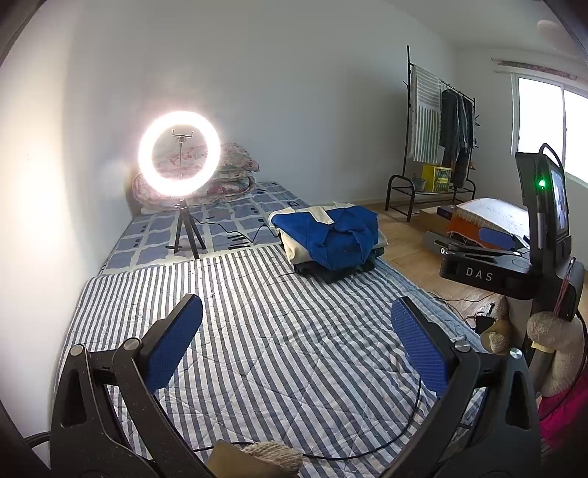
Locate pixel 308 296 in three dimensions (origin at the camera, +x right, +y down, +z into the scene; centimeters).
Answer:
(3.2, 15.8, 56.3)

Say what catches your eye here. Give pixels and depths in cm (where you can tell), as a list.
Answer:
- striped quilt (257, 330): 45.1 cm
- black cable (368, 452)
- tripod (179, 154)

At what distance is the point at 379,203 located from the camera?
2.36m

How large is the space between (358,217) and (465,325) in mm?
471

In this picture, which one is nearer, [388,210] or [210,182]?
[210,182]

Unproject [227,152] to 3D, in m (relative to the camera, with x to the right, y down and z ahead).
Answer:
(-0.376, -0.446, 1.150)

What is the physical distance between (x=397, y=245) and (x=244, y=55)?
1.84 metres

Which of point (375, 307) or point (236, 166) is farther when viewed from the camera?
point (236, 166)

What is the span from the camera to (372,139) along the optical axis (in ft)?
6.64

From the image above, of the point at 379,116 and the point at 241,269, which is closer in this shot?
the point at 241,269

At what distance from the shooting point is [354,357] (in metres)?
0.39

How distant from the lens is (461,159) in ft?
6.45

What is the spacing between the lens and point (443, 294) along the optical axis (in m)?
1.01

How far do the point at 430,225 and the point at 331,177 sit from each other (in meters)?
1.02

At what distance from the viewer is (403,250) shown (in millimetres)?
1451

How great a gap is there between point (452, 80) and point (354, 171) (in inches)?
89.25

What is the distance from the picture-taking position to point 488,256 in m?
0.13

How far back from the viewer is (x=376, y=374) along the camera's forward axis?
0.35 metres
